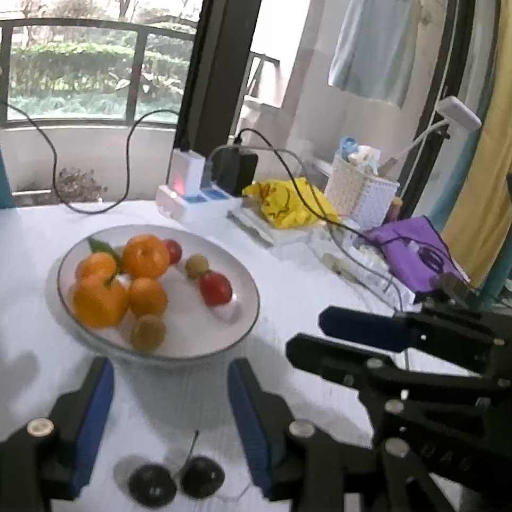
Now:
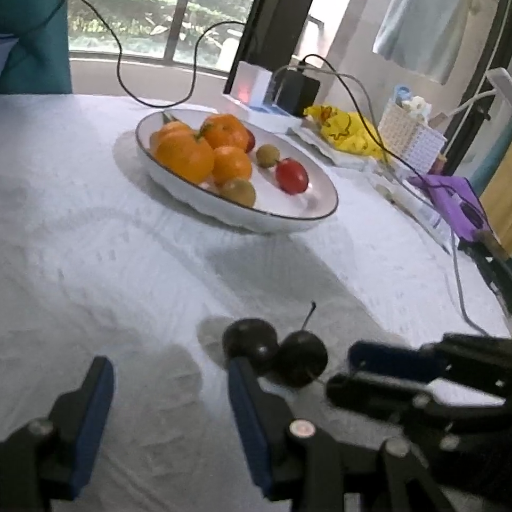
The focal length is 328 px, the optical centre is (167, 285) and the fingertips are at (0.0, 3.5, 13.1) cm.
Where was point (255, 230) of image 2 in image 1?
[168, 365]
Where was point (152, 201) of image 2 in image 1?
[76, 345]
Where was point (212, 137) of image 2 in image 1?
[132, 265]
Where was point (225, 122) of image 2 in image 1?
[144, 246]
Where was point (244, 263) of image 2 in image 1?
[157, 400]
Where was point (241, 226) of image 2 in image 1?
[154, 364]
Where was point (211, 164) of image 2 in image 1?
[125, 306]
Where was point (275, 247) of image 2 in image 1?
[190, 375]
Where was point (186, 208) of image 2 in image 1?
[107, 348]
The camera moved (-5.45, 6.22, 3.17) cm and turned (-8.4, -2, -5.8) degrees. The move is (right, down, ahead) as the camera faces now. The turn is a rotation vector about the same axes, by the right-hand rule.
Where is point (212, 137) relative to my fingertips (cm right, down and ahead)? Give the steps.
Match in image 1: (132, 265)
Lens distortion: too large to triangulate
Depth by eye ≈ 25.8 cm
Right of the camera ≈ 3.9 cm
Down from the camera ≈ -12.6 cm
Offset = (right, down, depth) - fingertips = (3.9, -12.6, 25.8) - (0.0, 3.5, 13.1) = (3.9, -16.1, 12.7) cm
Is that point where the fingertips would close? no
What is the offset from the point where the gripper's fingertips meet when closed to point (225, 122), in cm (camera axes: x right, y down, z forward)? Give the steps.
Match in image 1: (144, 246)
Lens distortion: too large to triangulate
Depth by eye ≈ 25.5 cm
Right of the camera ≈ 5.1 cm
Down from the camera ≈ -14.1 cm
Offset = (right, down, depth) - fingertips = (5.1, -14.1, 25.5) - (0.0, 3.5, 13.1) = (5.1, -17.6, 12.4) cm
Is that point where the fingertips would close? no
